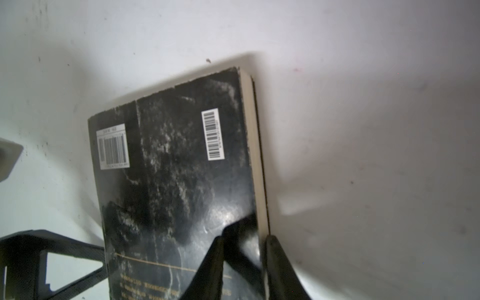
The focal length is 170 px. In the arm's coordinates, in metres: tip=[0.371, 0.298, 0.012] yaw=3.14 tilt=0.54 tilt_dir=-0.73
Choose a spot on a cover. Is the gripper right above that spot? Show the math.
Cover: pixel (176, 181)
Going straight down, the gripper lands at: (241, 244)
Gap right in the picture ~ -0.036 m
Gap up in the picture ~ 0.032 m
Picture right, in the arm's axes = (cos(yaw), sin(yaw)) = (cos(3.14), sin(3.14)) = (-1.000, 0.002)
Picture up, in the arm's axes = (-sin(yaw), cos(yaw)) = (-0.002, -1.000)
Move = gap right * picture right + gap up * picture up = -0.036 * (-1.000, 0.002) + 0.032 * (-0.002, -1.000) = (0.036, -0.032) m
New position = tip + move = (0.371, 0.298) + (0.036, -0.032) = (0.407, 0.266) m
Length of the move = sqrt(0.036**2 + (-0.032)**2) = 0.048 m
Lined up (within 0.02 m)? 0.048 >= 0.02, so no
